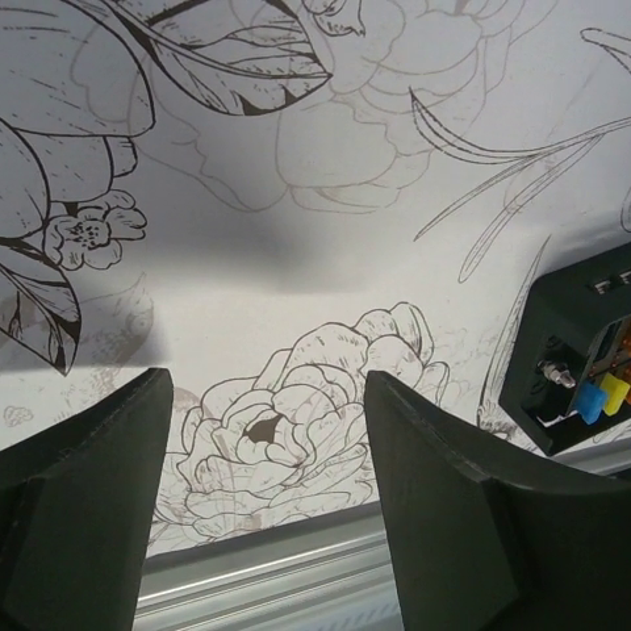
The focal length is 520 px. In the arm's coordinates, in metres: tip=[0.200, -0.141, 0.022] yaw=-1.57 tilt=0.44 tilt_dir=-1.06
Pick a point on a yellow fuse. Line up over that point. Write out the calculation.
Yellow fuse: pixel (617, 388)
Spot straight below the gripper: (228, 339)
Error right in the image ≈ 0.165 m
Error up in the image ≈ -0.056 m
Image right, in the arm's axes = (cos(yaw), sin(yaw)) = (cos(-1.57), sin(-1.57)) = (0.001, -1.000)
Image up, in the arm's axes = (-sin(yaw), cos(yaw)) = (1.000, 0.001)
Move = error right × image right + error up × image up = 0.165 × (0.001, -1.000) + (-0.056) × (1.000, 0.001) = (-0.056, -0.165) m
New position = tip + move = (0.200, -0.141) + (-0.056, -0.165) = (0.144, -0.306) m
Length of the move = √((-0.056)² + (-0.165)²) = 0.174 m
Lined up already (within 0.02 m)? 0.174 ≥ 0.02, so no
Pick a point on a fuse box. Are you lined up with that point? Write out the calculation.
Fuse box: pixel (596, 358)
Spot straight below the gripper: (228, 339)
Error right in the image ≈ 0.145 m
Error up in the image ≈ -0.034 m
Image right, in the arm's axes = (cos(yaw), sin(yaw)) = (cos(-1.57), sin(-1.57)) = (0.001, -1.000)
Image up, in the arm's axes = (-sin(yaw), cos(yaw)) = (1.000, 0.001)
Move = error right × image right + error up × image up = 0.145 × (0.001, -1.000) + (-0.034) × (1.000, 0.001) = (-0.034, -0.145) m
New position = tip + move = (0.200, -0.141) + (-0.034, -0.145) = (0.166, -0.286) m
Length of the move = √((-0.034)² + (-0.145)²) = 0.149 m
Lined up (within 0.02 m)? 0.149 ≥ 0.02, so no
